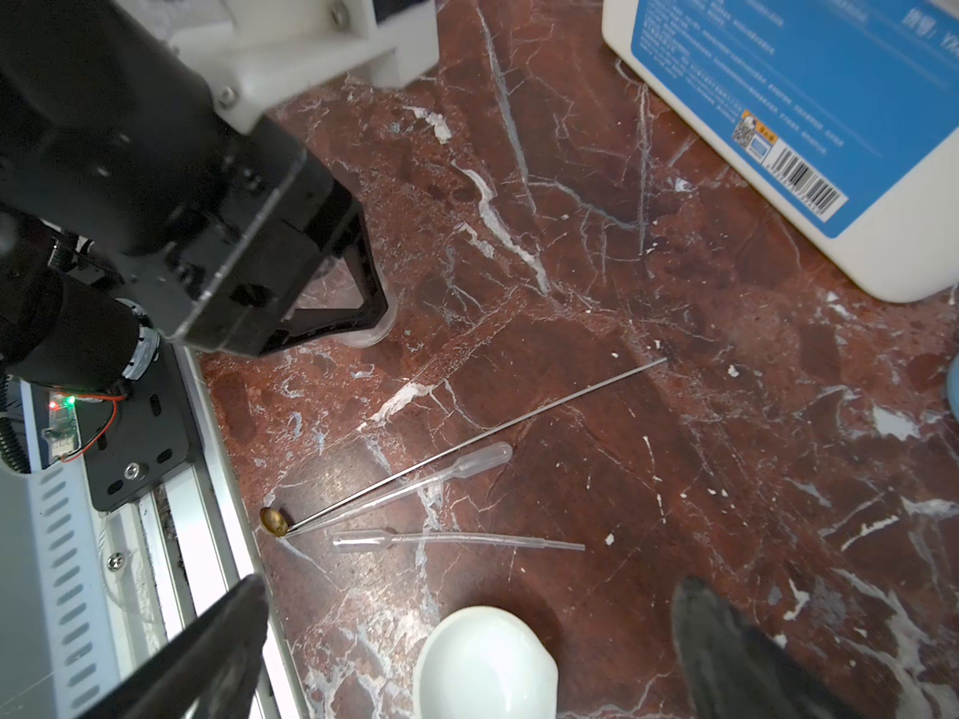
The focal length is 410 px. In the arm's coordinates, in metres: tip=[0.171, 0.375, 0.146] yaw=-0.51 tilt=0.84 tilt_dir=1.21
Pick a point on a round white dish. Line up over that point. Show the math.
Round white dish: at (483, 665)
Spot straight below the gripper: (502, 554)
Gap right in the image ≈ -0.011 m
Gap up in the image ≈ -0.046 m
Image right, in the arm's axes = (cos(yaw), sin(yaw)) = (cos(-0.51), sin(-0.51)) = (0.873, -0.488)
Image up, in the arm's axes = (-sin(yaw), cos(yaw)) = (0.488, 0.873)
Move = gap right × image right + gap up × image up = -0.011 × (0.873, -0.488) + (-0.046) × (0.488, 0.873) = (-0.032, -0.035) m
Target = tip + move = (0.171, 0.375) + (-0.032, -0.035) = (0.139, 0.340) m
Distance to move = √((-0.032)² + (-0.035)²) = 0.047 m
Lined up before moving (within 0.02 m)? 0.047 ≥ 0.02, so no
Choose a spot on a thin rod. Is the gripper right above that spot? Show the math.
Thin rod: at (483, 436)
Spot straight below the gripper: (502, 554)
Gap right in the image ≈ -0.009 m
Gap up in the image ≈ 0.060 m
Image right, in the arm's axes = (cos(yaw), sin(yaw)) = (cos(-0.51), sin(-0.51)) = (0.873, -0.488)
Image up, in the arm's axes = (-sin(yaw), cos(yaw)) = (0.488, 0.873)
Move = gap right × image right + gap up × image up = -0.009 × (0.873, -0.488) + 0.060 × (0.488, 0.873) = (0.021, 0.057) m
Target = tip + move = (0.171, 0.375) + (0.021, 0.057) = (0.192, 0.432) m
Distance to move = √(0.021² + 0.057²) = 0.061 m
Lined up (within 0.02 m)? 0.061 ≥ 0.02, so no
